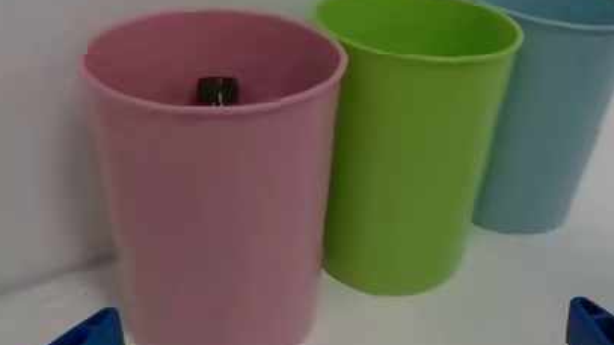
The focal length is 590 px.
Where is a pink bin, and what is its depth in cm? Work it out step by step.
Pixel: (217, 213)
Endpoints: (106, 194), (326, 194)
Span in the image = 326 - 106 = 220 px
Physical span ≈ 14.2 cm
Distance = focal length × physical span / span in the image = 590 × 14.2 / 220 = 38.1 cm
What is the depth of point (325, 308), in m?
0.496
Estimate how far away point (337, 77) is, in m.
0.357
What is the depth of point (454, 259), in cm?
52.9
